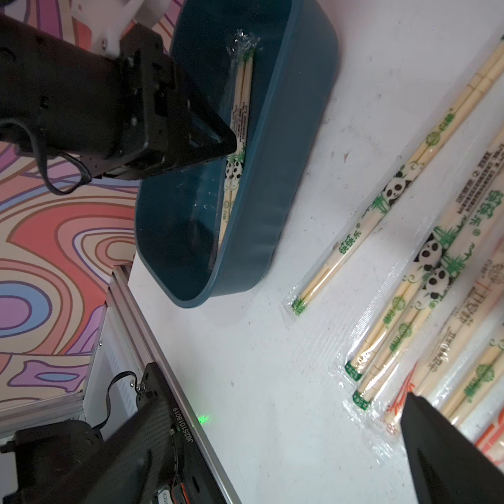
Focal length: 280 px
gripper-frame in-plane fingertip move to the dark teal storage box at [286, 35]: left: 4 mm; up: 121 mm
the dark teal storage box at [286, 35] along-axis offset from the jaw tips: 149 mm
